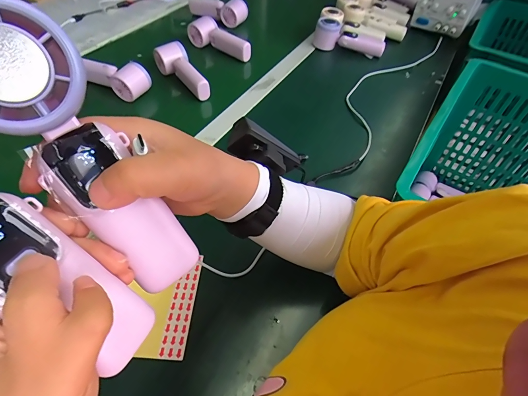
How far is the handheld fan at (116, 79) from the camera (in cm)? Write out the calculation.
Opposite edges: (86, 79), (151, 83)
True size ≈ 12.9 cm
Size in pixels = sqrt((151 - 86)^2 + (83 - 79)^2) = 65 px
Focal length ≈ 310 px
Distance from the camera = focal length * true size / size in pixels = 310 * 12.9 / 65 = 61.5 cm
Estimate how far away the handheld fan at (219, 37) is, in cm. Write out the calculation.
Opposite edges: (187, 26), (251, 46)
True size ≈ 15.7 cm
Size in pixels = sqrt((251 - 187)^2 + (46 - 26)^2) = 67 px
Distance from the camera = focal length * true size / size in pixels = 310 * 15.7 / 67 = 72.6 cm
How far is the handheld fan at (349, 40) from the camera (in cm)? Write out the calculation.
Opposite edges: (314, 32), (385, 44)
True size ≈ 17.7 cm
Size in pixels = sqrt((385 - 314)^2 + (44 - 32)^2) = 72 px
Distance from the camera = focal length * true size / size in pixels = 310 * 17.7 / 72 = 76.2 cm
